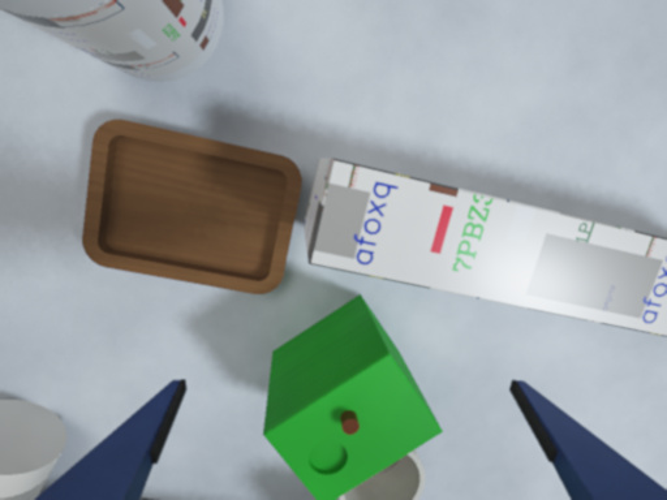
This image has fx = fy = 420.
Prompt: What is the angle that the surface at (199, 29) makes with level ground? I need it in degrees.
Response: 90 degrees

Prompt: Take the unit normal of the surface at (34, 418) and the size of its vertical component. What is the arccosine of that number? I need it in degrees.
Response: 90 degrees

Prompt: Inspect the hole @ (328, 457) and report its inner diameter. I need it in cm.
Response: 1.7 cm

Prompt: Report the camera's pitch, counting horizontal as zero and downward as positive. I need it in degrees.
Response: 77 degrees

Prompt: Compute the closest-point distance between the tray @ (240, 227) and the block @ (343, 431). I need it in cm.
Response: 3.5 cm

